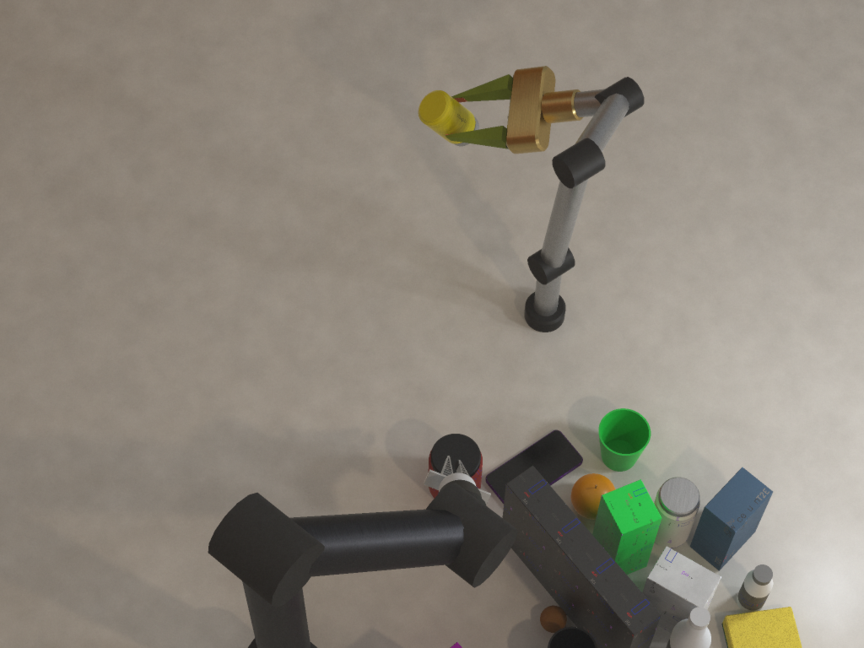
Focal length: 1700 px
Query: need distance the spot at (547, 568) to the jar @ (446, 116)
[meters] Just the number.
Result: 0.76
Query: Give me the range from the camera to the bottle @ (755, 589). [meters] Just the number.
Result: 2.66
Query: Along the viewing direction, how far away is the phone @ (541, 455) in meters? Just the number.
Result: 2.87
